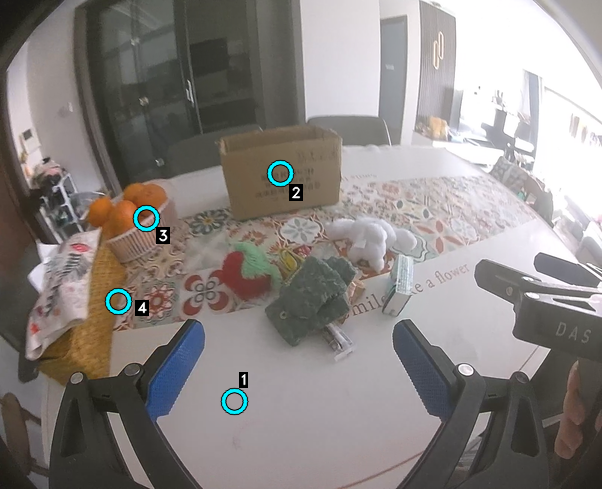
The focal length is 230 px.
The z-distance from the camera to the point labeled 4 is 33 centimeters.
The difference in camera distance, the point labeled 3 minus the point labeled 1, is 17 centimeters.
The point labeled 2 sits 42 centimeters from the camera.
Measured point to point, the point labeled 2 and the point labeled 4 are 39 centimeters apart.
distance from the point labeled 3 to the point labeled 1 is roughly 38 centimeters
